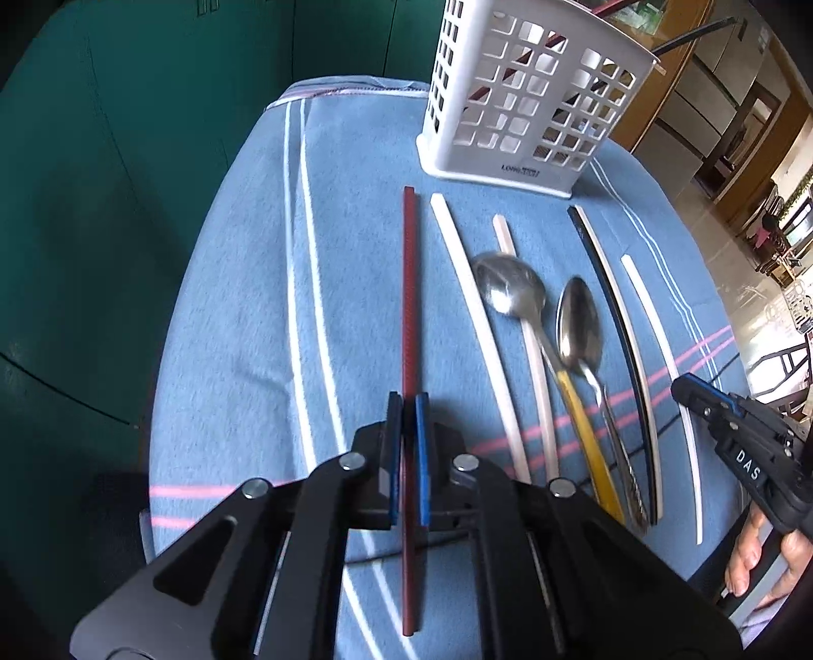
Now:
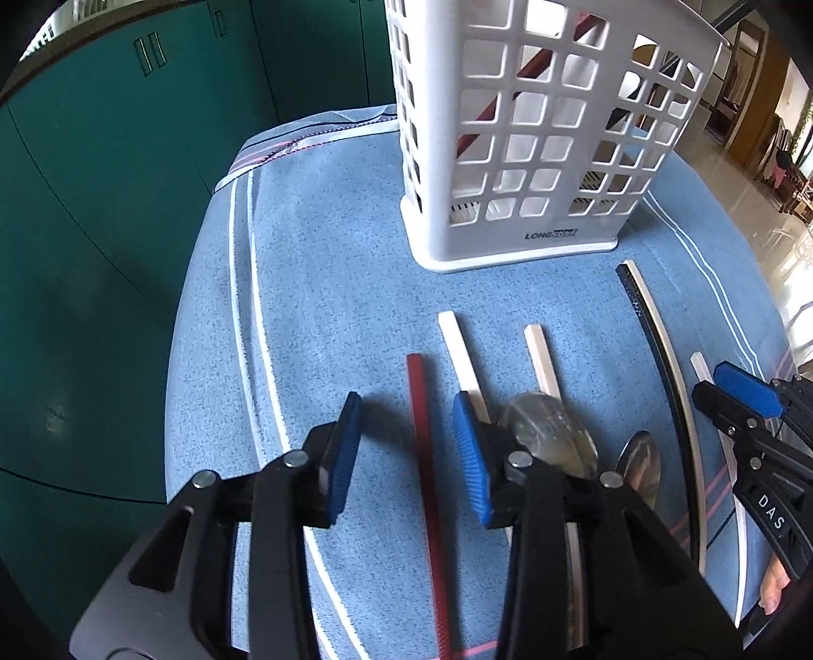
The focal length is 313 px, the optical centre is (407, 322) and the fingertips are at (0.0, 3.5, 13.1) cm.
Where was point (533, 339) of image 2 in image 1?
[499, 224]
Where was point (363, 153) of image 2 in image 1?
[393, 105]
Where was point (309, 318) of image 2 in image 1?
[344, 184]
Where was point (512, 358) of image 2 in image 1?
[484, 232]
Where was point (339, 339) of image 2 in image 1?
[364, 197]
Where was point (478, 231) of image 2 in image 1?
[471, 153]
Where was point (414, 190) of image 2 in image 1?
[435, 118]
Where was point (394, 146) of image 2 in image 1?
[416, 106]
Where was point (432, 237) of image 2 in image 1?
[441, 148]
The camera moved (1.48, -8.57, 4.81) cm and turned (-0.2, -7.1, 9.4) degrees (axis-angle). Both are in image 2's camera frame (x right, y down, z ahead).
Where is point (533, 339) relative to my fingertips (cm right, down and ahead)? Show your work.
Same point in image 1: (499, 224)
Lens distortion: too large to triangulate
Depth by eye ≈ 13.7 cm
Right of the camera ≈ 5.9 cm
Down from the camera ≈ 0.8 cm
Offset = (right, down, depth) - fingertips = (5.9, 0.8, 13.7) - (0.0, 3.5, 13.1) = (5.9, -2.7, 0.6) cm
Would closing now pinch that exact spot? no
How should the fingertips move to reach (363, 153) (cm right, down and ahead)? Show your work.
Same point in image 1: (393, 105)
Lens distortion: too large to triangulate
Depth by eye ≈ 20.5 cm
Right of the camera ≈ -3.3 cm
Down from the camera ≈ -12.5 cm
Offset = (right, down, depth) - fingertips = (-3.3, -12.5, 20.5) - (0.0, 3.5, 13.1) = (-3.3, -16.0, 7.4) cm
Would closing now pinch that exact spot? no
